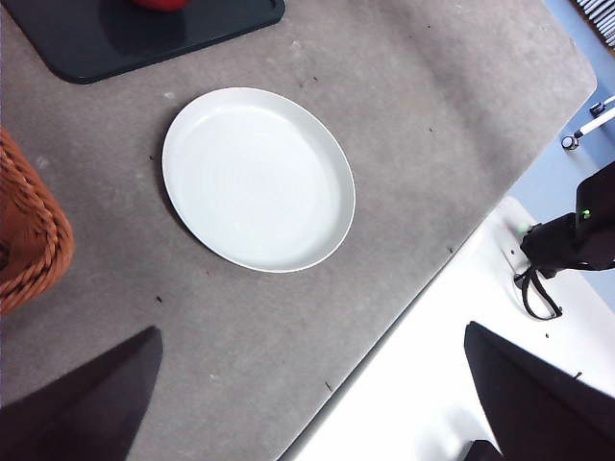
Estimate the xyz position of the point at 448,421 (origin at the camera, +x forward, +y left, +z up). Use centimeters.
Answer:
(42.0, -12.8, -18.3)

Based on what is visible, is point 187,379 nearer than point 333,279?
Yes

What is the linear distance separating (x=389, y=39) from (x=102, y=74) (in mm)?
373

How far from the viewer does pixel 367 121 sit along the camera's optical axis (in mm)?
514

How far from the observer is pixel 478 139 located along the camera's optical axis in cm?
59.9

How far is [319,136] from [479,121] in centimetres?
28.6

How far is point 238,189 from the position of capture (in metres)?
0.40

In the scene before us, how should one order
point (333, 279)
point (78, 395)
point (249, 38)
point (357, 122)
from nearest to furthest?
point (78, 395)
point (333, 279)
point (249, 38)
point (357, 122)

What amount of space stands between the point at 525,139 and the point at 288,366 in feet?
1.66

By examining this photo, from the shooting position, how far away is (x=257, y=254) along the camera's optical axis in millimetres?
384

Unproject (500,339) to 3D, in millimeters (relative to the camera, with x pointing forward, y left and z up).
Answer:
(109, -46, -27)

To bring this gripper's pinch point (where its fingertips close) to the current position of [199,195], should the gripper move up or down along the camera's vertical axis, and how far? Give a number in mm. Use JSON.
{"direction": "up", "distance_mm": 60}

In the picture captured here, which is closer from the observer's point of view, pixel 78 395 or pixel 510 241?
pixel 78 395

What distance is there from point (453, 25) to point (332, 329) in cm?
52.7

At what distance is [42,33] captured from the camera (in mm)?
361

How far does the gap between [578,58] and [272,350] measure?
0.84 m

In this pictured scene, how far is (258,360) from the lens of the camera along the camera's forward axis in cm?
35.7

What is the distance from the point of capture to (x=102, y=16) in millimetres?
393

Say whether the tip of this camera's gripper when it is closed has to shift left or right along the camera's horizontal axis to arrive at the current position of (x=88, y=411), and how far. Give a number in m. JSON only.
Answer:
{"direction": "left", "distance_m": 0.047}

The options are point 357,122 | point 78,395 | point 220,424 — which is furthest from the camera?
point 357,122

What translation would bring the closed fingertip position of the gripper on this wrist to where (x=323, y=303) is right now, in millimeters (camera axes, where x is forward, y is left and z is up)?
(278, -7, -38)

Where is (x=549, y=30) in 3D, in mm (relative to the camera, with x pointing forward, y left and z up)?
(823, -440, 378)

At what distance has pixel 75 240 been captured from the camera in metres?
0.33

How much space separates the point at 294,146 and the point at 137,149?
0.15m

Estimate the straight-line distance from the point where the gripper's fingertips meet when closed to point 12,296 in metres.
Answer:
0.21

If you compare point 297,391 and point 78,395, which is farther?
point 297,391

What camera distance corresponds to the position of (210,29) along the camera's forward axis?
44.6 centimetres
